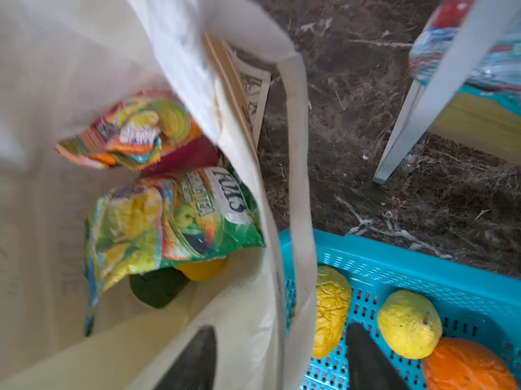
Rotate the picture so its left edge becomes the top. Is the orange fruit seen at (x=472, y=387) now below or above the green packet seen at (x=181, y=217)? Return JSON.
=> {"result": "below"}
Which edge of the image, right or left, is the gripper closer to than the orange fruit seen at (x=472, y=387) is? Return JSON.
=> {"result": "left"}
